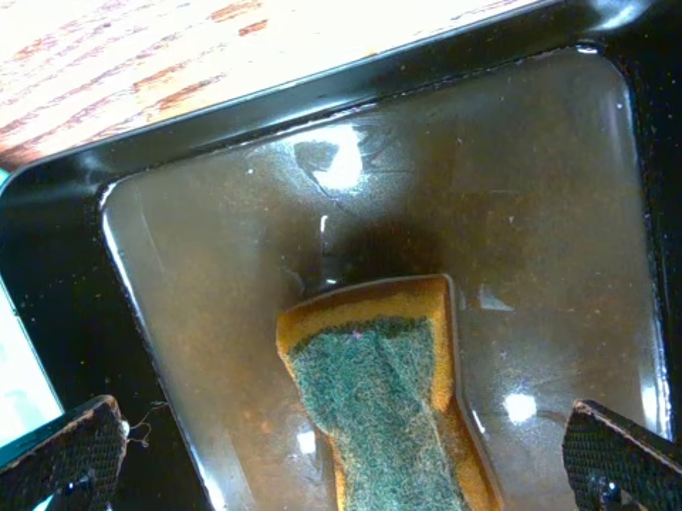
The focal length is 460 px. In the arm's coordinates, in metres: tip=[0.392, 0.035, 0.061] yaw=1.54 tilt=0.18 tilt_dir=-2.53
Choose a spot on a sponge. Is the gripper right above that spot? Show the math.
Sponge: at (365, 338)
Spot straight below the gripper: (355, 343)
Gap right in the picture ~ 0.003 m
Gap up in the picture ~ 0.001 m
Picture right, in the arm's axes = (cos(yaw), sin(yaw)) = (cos(1.54), sin(1.54)) = (0.031, 1.000)
Picture up, in the arm's axes = (-sin(yaw), cos(yaw)) = (-1.000, 0.031)
Move = gap right * picture right + gap up * picture up = 0.003 * (0.031, 1.000) + 0.001 * (-1.000, 0.031) = (-0.001, 0.003) m
Goal = tip + move = (0.392, 0.035) + (-0.001, 0.003) = (0.391, 0.038) m
Distance to move = sqrt((-0.001)**2 + 0.003**2) = 0.003 m
Lined up (within 0.02 m)? 0.003 < 0.02, so yes
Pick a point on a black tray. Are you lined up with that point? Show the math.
Black tray: at (681, 44)
Spot straight below the gripper: (355, 343)
Gap right in the picture ~ 0.073 m
Gap up in the picture ~ 0.077 m
Picture right, in the arm's axes = (cos(yaw), sin(yaw)) = (cos(1.54), sin(1.54)) = (0.031, 1.000)
Picture up, in the arm's axes = (-sin(yaw), cos(yaw)) = (-1.000, 0.031)
Move = gap right * picture right + gap up * picture up = 0.073 * (0.031, 1.000) + 0.077 * (-1.000, 0.031) = (-0.075, 0.075) m
Goal = tip + move = (0.392, 0.035) + (-0.075, 0.075) = (0.317, 0.110) m
Distance to move = sqrt((-0.075)**2 + 0.075**2) = 0.106 m
Lined up (within 0.02 m)? 0.106 >= 0.02, so no
